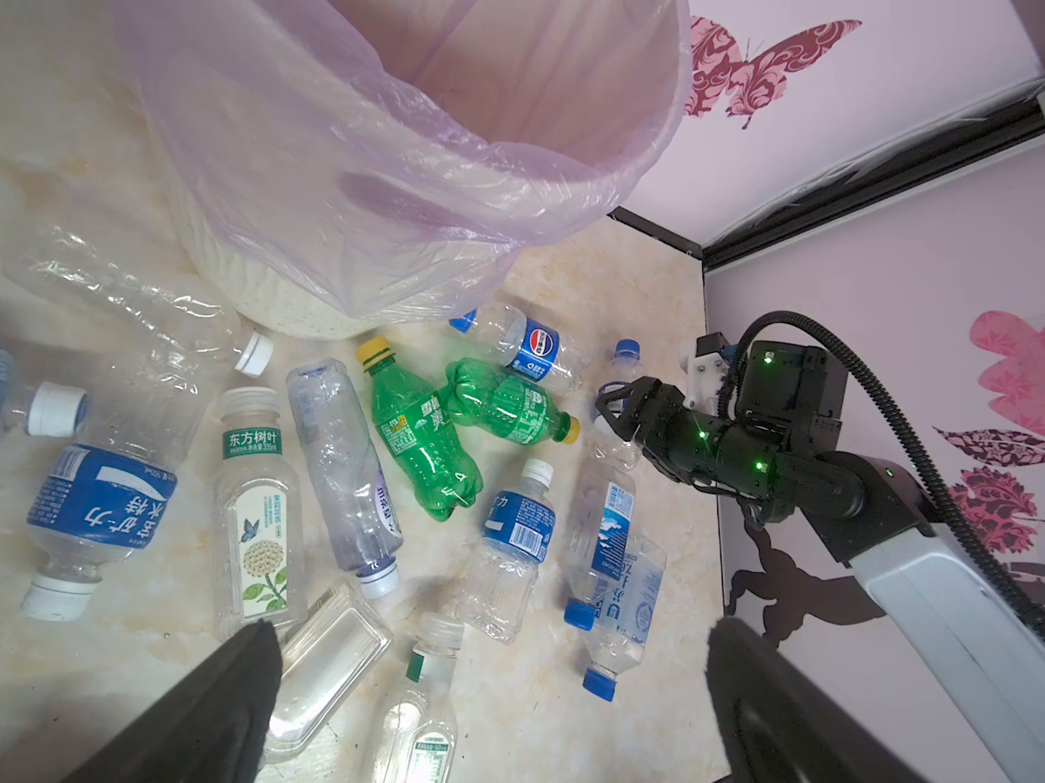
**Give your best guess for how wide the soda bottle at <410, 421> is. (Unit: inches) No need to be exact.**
2 inches

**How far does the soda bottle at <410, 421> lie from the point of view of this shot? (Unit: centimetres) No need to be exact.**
39 centimetres

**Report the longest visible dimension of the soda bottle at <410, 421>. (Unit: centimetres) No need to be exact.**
16 centimetres

